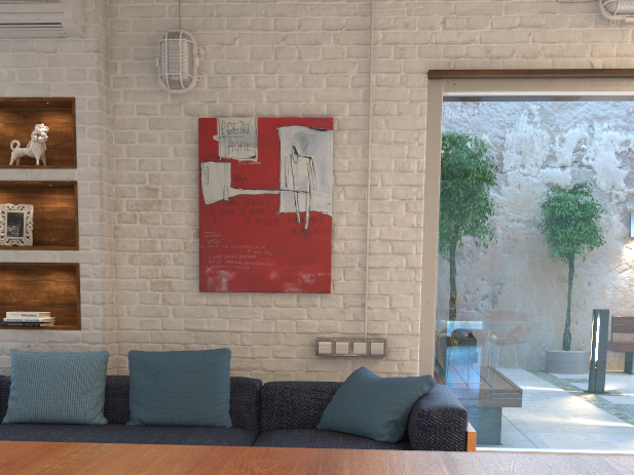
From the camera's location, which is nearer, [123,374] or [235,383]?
[235,383]

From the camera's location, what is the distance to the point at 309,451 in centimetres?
116

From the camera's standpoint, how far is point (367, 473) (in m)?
1.02

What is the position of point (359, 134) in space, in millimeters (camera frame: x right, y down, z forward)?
(230, -546, 5150)

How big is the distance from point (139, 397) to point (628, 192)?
114 inches

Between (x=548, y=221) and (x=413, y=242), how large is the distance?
77 cm

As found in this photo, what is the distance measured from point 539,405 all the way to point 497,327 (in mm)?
514

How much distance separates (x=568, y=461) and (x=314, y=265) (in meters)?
3.98

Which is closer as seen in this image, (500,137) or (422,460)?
(422,460)

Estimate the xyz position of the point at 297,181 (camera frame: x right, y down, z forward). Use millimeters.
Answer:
(-109, -300, 5119)

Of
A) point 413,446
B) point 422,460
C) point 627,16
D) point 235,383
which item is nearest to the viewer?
point 422,460

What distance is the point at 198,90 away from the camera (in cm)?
521

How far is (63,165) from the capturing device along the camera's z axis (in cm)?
506

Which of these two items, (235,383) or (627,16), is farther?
(627,16)

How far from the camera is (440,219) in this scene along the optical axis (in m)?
5.19

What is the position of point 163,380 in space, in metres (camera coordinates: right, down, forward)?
(-0.78, 0.72, 4.53)

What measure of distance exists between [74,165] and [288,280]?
1319 millimetres

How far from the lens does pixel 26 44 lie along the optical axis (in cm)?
511

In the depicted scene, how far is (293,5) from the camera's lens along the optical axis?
17.1 feet

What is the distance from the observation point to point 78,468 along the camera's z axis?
1.03 metres

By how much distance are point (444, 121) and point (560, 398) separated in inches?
66.7

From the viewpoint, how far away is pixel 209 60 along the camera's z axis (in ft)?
17.1

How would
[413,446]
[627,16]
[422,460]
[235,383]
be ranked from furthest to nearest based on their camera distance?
[627,16]
[235,383]
[413,446]
[422,460]
